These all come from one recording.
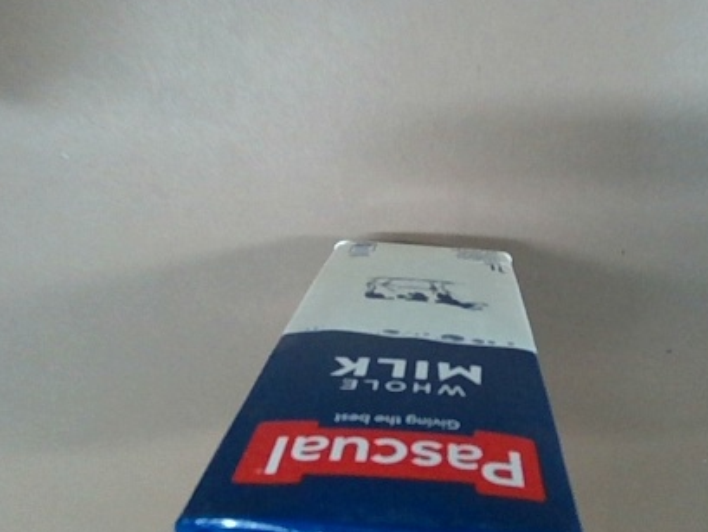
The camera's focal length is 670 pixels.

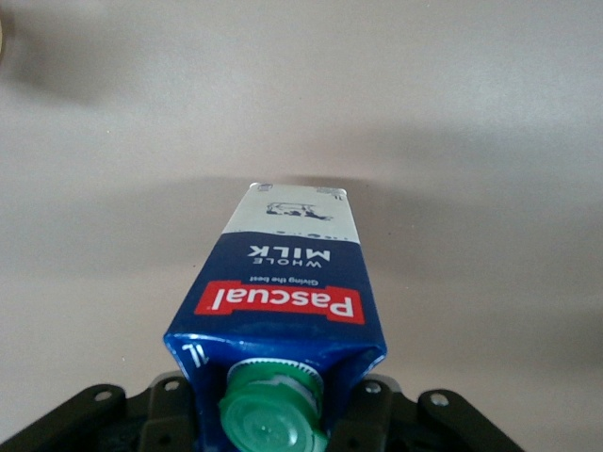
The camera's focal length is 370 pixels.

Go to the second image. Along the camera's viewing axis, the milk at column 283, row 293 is 0.13 m out.
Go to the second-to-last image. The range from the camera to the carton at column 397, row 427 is 0.13 m.
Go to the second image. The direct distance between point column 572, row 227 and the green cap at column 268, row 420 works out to 0.43 m.
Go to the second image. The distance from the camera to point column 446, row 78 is 0.35 m.
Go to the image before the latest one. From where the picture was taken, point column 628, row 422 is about 0.34 m away.
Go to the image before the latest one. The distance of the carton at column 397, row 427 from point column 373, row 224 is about 0.20 m.
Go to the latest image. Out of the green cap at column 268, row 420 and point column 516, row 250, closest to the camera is the green cap at column 268, row 420.
